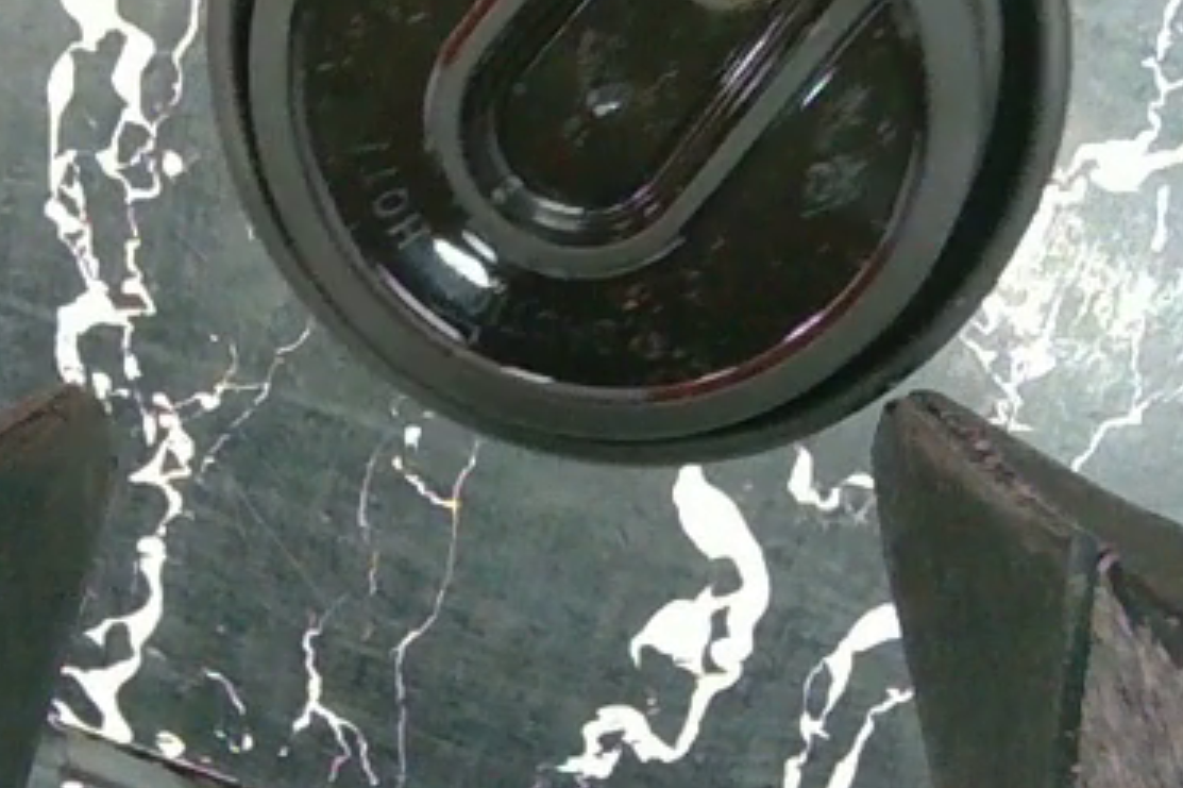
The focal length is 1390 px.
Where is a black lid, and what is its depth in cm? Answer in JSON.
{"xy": [639, 17], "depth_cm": 13.0}
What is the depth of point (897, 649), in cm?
28.2
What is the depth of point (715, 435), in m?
0.146
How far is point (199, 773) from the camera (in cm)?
33.0
